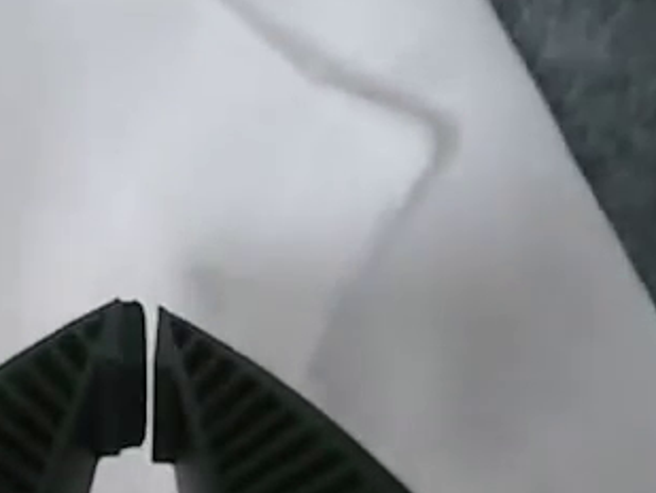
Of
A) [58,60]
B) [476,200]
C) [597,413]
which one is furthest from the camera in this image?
[597,413]

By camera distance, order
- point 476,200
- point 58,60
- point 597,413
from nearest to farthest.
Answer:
point 58,60
point 476,200
point 597,413

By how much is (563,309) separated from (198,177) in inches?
2.58

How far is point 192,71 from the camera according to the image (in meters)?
0.138

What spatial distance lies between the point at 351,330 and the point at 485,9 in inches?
2.14

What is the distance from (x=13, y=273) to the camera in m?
0.146

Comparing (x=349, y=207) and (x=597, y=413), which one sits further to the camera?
(x=597, y=413)

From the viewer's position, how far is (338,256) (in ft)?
0.509

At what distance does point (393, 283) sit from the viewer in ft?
0.522

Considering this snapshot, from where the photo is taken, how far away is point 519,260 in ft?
0.529

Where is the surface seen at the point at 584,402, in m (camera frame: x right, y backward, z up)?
(0.044, -0.175, -0.027)

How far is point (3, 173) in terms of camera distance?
0.139m

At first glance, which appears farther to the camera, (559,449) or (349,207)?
(559,449)

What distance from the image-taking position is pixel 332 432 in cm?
10.9

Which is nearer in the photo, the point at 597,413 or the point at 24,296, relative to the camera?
the point at 24,296

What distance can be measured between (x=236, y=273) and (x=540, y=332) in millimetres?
53

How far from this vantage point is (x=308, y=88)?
0.142 m

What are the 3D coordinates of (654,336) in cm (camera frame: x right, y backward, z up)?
(5.5, -17.2, -1.5)

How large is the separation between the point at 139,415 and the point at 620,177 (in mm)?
85

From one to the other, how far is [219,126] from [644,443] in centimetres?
9.6

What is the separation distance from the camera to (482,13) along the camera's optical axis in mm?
142

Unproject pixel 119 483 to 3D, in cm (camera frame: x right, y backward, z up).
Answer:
(-3.6, -16.5, -4.1)

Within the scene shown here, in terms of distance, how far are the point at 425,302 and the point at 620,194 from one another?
0.115ft
